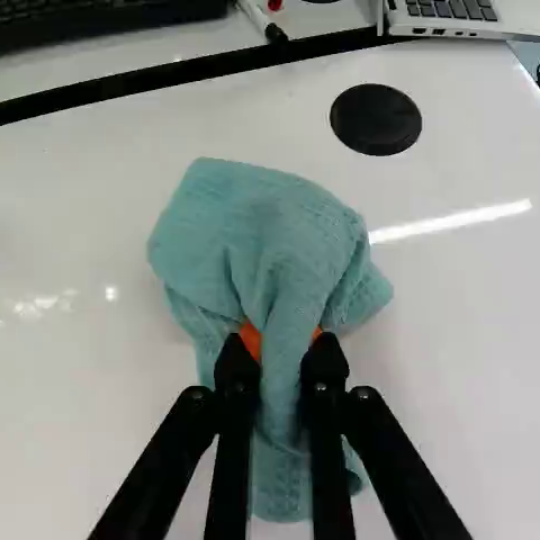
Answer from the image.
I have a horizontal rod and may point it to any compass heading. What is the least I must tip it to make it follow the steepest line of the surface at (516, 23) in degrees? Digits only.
1

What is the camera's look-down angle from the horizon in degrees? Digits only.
71

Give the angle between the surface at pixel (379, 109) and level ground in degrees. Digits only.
2

